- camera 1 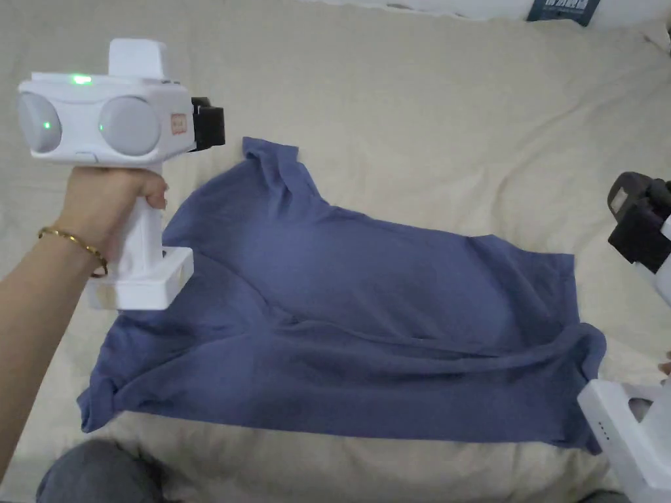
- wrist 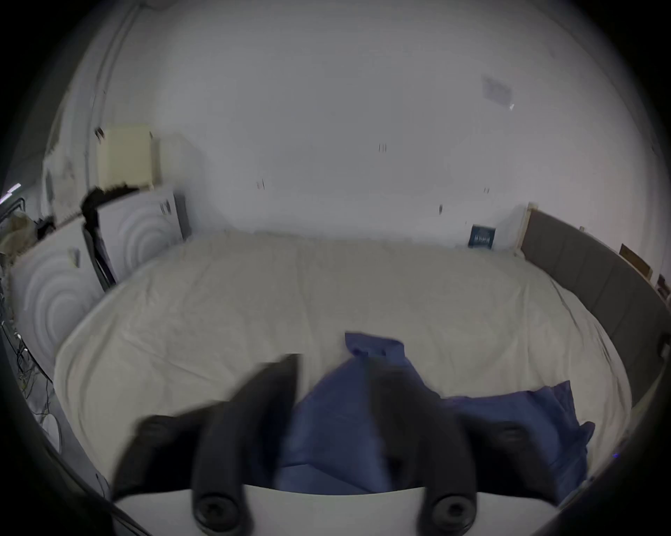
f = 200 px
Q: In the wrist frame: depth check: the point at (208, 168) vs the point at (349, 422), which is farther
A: The point at (208, 168).
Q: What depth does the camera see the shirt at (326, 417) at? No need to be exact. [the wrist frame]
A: Roughly 225 mm.
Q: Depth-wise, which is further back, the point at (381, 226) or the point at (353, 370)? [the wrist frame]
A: The point at (381, 226).
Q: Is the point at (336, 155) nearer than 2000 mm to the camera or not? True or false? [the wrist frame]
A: True.
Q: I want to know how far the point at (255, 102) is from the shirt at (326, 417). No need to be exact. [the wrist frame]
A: Roughly 1275 mm.
